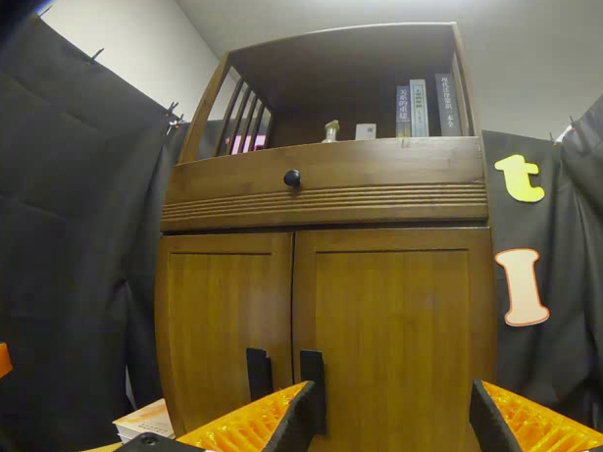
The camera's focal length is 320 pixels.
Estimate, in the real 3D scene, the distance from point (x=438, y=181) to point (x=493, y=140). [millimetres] 1249 millimetres.
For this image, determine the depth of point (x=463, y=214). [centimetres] 36.8 centimetres.
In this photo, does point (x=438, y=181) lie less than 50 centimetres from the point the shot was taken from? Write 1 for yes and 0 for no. 1
